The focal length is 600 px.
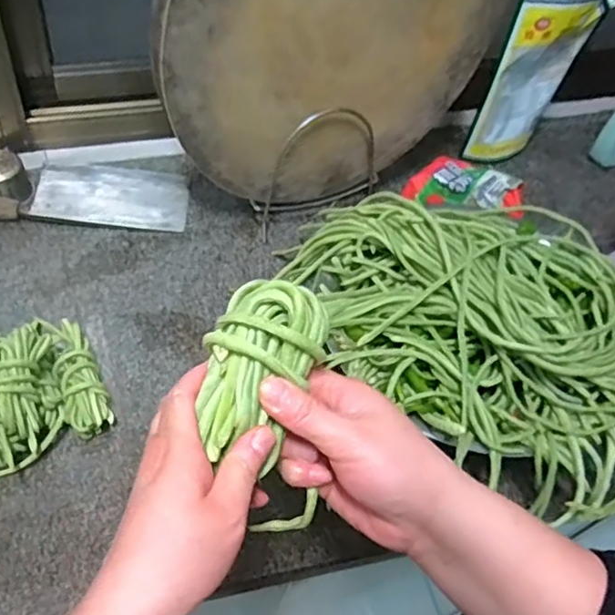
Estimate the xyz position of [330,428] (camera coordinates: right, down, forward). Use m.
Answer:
(0.011, 0.065, 0.313)

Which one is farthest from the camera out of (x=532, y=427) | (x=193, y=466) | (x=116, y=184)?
(x=116, y=184)

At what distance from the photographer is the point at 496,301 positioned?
1.920ft

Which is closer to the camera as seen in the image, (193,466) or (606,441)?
(193,466)

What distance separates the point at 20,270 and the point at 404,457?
0.566 metres

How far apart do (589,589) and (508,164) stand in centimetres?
76.1

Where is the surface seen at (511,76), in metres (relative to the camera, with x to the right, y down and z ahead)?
(0.250, -0.280, 0.871)

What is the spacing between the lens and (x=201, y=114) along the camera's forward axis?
0.665m

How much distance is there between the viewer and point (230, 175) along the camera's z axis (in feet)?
2.428

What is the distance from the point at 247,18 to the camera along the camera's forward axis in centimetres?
61.0

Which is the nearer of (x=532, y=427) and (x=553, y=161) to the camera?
(x=532, y=427)

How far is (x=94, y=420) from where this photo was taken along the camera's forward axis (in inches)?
21.82

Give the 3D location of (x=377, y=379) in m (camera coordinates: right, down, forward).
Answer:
(0.062, 0.070, 0.567)

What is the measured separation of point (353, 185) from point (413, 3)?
0.217 metres

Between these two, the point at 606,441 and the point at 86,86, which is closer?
the point at 606,441

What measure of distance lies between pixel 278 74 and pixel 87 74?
11.75 inches

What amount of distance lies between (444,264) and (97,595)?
18.19 inches

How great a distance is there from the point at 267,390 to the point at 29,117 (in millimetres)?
649

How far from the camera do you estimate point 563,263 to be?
64.1 centimetres

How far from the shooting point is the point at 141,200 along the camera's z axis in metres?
0.799

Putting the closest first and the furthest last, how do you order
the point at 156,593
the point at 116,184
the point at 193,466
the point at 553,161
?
the point at 156,593, the point at 193,466, the point at 116,184, the point at 553,161

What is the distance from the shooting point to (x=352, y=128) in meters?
0.761

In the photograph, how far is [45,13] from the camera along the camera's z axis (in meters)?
0.751
